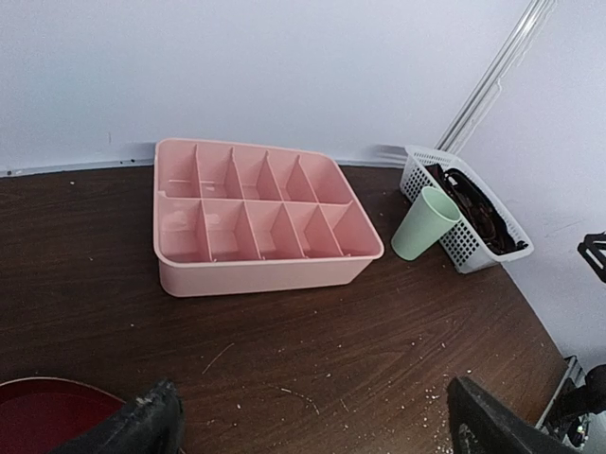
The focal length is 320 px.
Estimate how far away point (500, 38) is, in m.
0.649
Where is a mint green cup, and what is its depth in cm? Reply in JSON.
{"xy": [434, 213], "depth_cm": 49.6}
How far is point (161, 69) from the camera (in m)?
0.413
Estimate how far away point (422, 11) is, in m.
0.518
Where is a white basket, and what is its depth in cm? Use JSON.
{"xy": [464, 245], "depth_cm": 59.3}
